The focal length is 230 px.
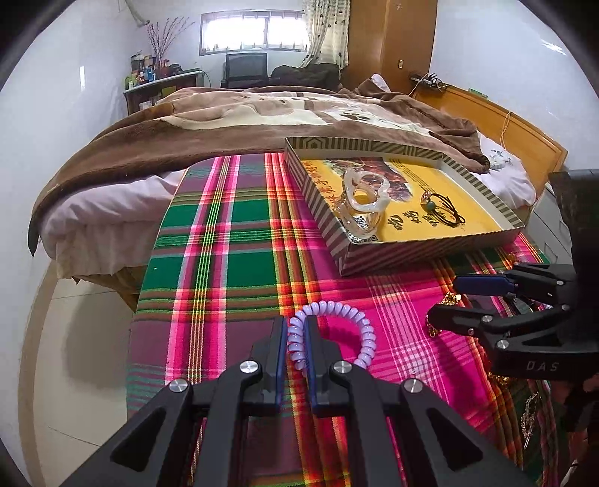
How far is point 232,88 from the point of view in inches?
67.84

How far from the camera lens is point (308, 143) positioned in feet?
1.016

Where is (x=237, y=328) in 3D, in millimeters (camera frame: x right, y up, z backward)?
(-39, -43, -143)

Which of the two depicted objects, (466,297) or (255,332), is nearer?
(255,332)

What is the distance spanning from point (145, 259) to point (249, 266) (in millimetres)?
307

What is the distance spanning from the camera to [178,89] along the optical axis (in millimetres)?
1483

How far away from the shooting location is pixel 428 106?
3.616ft

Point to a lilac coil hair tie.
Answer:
[348,329]

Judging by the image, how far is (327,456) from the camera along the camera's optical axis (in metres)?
0.091

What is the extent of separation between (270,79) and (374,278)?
7.904ft

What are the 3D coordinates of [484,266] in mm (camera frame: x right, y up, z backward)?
(216, -5, -200)

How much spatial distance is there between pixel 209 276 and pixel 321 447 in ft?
0.465

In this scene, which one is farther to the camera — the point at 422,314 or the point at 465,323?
the point at 422,314

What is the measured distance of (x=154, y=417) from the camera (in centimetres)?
5.0

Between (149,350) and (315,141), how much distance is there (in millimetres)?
329

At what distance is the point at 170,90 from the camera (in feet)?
4.793

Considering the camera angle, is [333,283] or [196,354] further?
[333,283]

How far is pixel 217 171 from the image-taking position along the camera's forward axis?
0.936ft
